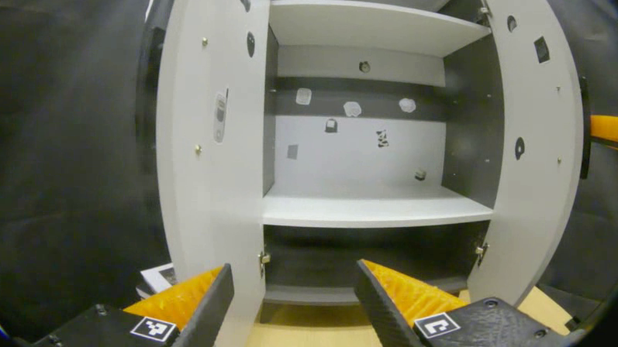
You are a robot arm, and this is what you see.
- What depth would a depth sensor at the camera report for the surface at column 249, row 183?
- 311 millimetres
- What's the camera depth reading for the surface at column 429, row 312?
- 82 millimetres
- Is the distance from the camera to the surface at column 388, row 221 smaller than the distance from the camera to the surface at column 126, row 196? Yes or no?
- yes
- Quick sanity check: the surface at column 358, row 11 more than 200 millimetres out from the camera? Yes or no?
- yes
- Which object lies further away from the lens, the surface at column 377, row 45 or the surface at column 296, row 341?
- the surface at column 377, row 45
